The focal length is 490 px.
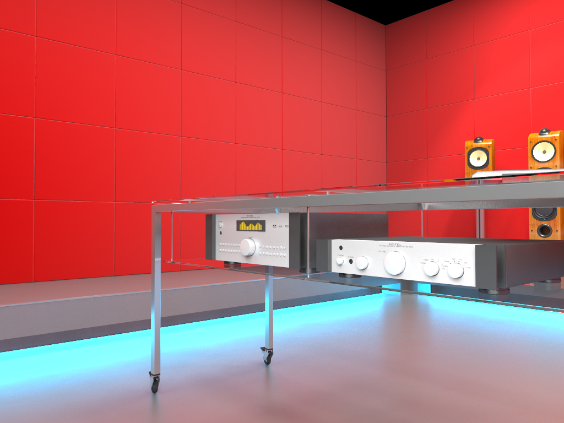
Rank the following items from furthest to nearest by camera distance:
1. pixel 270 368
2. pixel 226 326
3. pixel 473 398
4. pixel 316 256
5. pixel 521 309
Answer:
pixel 521 309 > pixel 226 326 > pixel 270 368 > pixel 473 398 > pixel 316 256

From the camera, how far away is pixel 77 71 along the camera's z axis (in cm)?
315

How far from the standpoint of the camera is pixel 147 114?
3.46 m

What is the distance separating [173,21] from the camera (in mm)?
3610

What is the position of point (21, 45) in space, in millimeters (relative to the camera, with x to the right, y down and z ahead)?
(-1565, -999, 2937)

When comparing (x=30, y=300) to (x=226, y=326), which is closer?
(x=30, y=300)

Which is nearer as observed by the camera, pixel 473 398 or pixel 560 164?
pixel 473 398

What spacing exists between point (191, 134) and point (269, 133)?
30.3 inches

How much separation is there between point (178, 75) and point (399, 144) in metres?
2.54

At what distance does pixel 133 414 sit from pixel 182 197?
2224 mm

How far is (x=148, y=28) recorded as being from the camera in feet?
11.4

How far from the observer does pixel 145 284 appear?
2850 mm

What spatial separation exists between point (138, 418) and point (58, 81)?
2335 mm

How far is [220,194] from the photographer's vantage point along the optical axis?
3.86 meters

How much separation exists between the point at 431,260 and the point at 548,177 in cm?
26

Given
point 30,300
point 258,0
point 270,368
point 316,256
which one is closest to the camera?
point 316,256

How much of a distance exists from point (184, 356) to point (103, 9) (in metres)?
2.38

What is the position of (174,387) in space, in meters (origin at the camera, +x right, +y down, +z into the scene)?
(-0.40, 0.65, 1.81)

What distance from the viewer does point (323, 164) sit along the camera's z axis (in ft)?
15.2

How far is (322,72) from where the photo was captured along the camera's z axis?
15.2 ft

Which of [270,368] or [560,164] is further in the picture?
[560,164]

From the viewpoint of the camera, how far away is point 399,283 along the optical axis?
41.4 inches

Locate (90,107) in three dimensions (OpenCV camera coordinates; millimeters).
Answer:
(-1257, -683, 3199)
